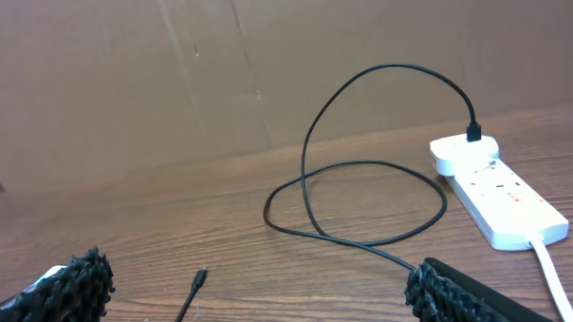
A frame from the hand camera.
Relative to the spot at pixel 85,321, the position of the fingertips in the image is higher.
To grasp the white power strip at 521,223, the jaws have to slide right.
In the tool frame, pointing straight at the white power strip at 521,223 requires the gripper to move down.
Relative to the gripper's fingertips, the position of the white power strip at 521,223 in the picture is higher.
